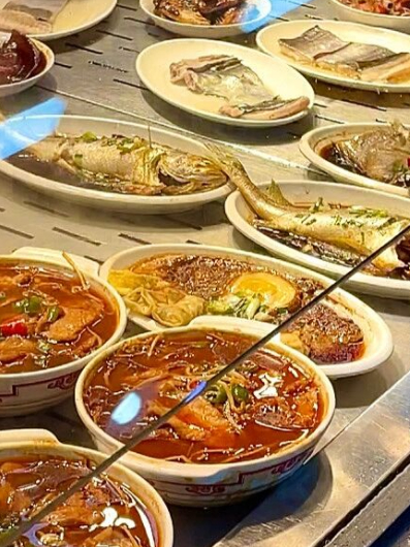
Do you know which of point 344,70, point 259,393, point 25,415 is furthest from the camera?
point 344,70

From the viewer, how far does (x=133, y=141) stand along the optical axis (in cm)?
143

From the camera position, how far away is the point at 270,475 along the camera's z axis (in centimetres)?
138

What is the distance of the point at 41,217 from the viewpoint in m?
1.26

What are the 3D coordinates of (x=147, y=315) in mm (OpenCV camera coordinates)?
(-56, 40, 1252)

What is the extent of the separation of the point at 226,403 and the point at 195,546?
16 cm

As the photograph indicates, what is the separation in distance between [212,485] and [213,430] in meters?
0.07

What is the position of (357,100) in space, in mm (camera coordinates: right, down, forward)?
(206, -234, 1777)

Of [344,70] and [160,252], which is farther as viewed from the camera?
[344,70]

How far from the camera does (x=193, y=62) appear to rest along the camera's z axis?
5.52 ft

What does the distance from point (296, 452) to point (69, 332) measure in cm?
30

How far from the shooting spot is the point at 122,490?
1.29 metres

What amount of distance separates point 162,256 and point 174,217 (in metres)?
0.09

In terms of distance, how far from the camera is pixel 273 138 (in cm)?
161

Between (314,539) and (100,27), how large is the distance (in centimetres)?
74

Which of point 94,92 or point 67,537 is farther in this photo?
point 94,92

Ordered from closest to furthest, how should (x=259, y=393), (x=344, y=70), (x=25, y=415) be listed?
(x=25, y=415)
(x=259, y=393)
(x=344, y=70)

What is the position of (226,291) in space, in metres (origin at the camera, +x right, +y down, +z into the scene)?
(0.02, 0.02, 1.34)

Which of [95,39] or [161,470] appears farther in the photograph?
[95,39]

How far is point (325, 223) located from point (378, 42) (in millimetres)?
478

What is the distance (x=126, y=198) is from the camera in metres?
1.34

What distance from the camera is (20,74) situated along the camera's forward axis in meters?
1.47

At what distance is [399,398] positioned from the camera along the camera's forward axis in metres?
1.61
